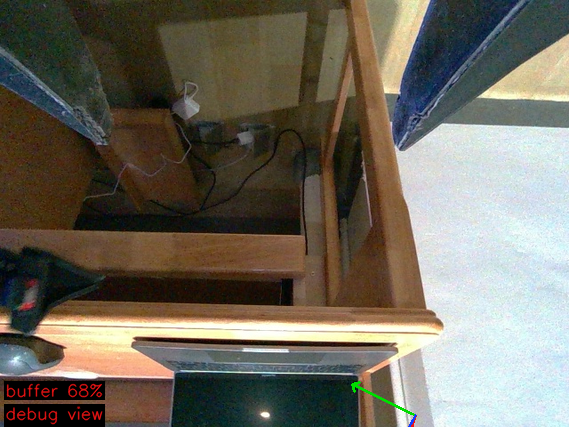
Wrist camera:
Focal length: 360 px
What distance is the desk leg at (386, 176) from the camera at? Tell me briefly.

About 485 millimeters.

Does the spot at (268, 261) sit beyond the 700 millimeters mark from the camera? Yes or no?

no

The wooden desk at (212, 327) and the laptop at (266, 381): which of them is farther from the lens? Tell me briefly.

Farther: the laptop

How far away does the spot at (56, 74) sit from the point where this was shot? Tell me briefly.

The spot at (56, 74) sits about 80 millimeters away.

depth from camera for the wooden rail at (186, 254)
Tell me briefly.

Close to 386 millimeters.

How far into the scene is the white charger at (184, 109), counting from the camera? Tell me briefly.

Roughly 1044 millimeters from the viewpoint.

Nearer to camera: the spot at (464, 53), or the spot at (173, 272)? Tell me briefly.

That would be the spot at (464, 53).

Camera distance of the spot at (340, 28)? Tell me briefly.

Looks like 852 millimeters.

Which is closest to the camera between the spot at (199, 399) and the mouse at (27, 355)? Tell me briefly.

The mouse at (27, 355) is nearer.

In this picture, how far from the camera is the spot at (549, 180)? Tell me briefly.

The camera is 842 millimeters from the spot at (549, 180).

